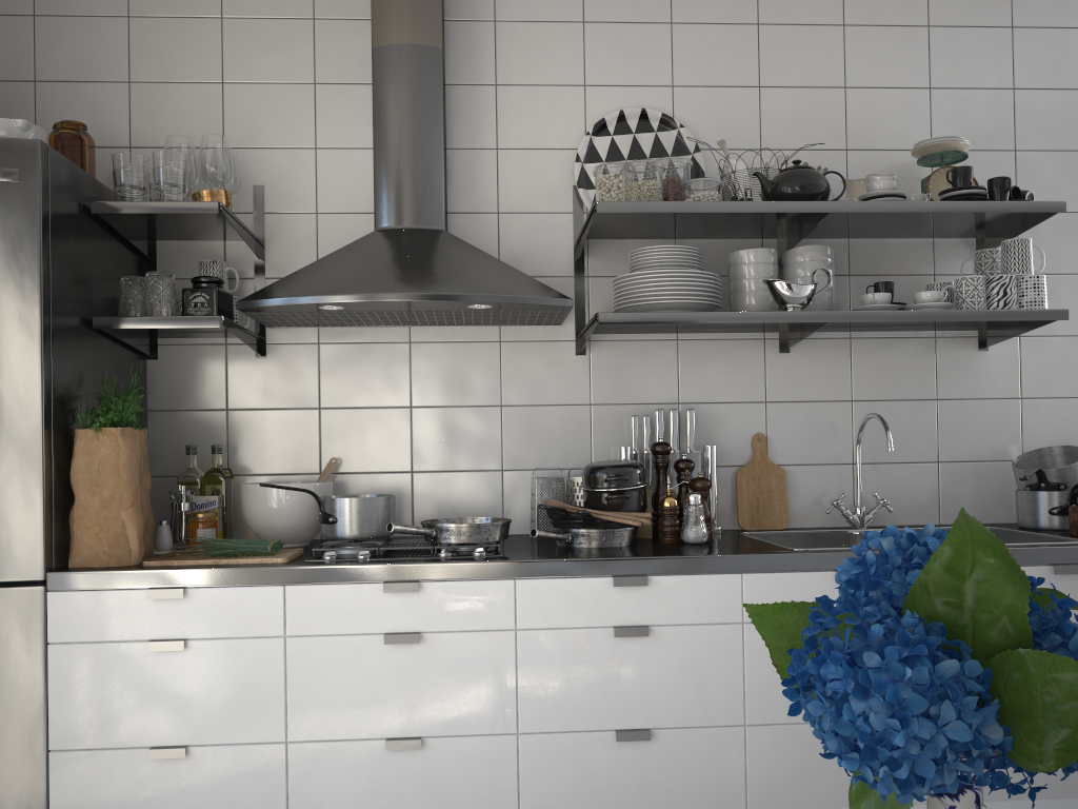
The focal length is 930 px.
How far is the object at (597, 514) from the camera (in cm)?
238.6
